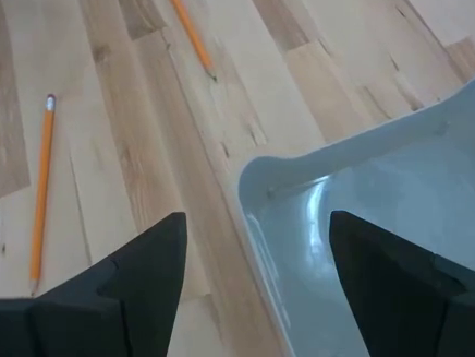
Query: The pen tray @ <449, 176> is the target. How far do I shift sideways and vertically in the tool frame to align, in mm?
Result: right by 161 mm / down by 48 mm
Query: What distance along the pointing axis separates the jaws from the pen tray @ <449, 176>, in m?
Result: approx. 0.153 m
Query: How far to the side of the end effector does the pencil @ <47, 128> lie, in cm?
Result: left by 18.3 cm
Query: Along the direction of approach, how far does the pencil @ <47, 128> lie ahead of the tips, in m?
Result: approx. 0.237 m
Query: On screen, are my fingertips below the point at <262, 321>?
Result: no
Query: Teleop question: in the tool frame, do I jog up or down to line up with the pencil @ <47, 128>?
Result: down
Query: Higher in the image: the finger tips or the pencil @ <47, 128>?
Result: the pencil @ <47, 128>
